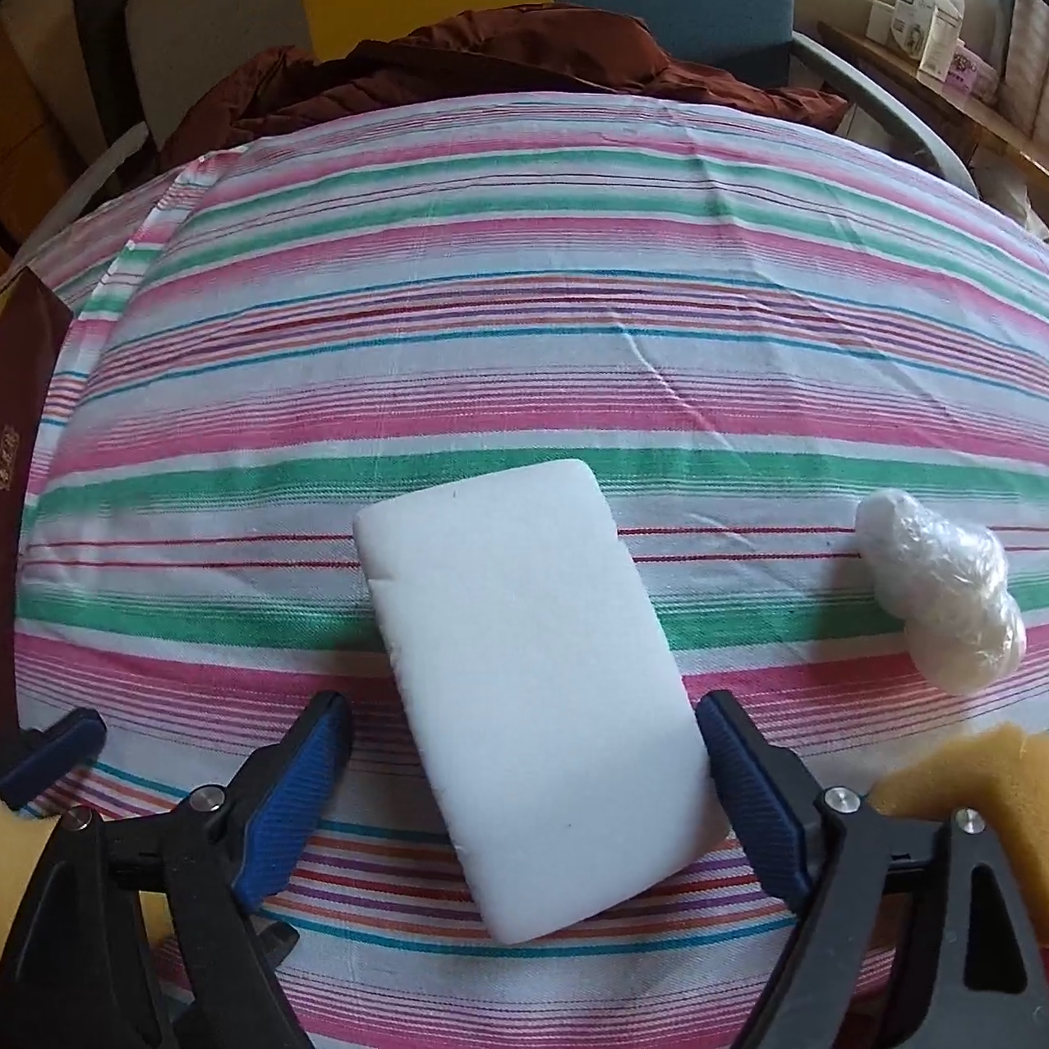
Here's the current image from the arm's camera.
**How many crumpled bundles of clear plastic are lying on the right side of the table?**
There is one crumpled plastic bundle.

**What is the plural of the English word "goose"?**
The plural of "goose" is "geese".

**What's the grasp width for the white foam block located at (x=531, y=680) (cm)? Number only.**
5.4

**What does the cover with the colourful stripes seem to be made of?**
Woven fabric

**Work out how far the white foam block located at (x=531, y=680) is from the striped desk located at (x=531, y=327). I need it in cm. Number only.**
11.5

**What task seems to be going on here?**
Gripping a white block

